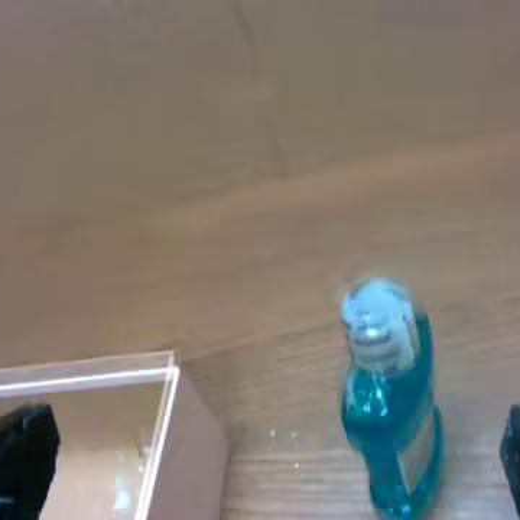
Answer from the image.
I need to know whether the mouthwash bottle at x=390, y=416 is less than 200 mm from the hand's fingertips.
Yes
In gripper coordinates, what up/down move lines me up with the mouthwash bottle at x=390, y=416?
77 mm down
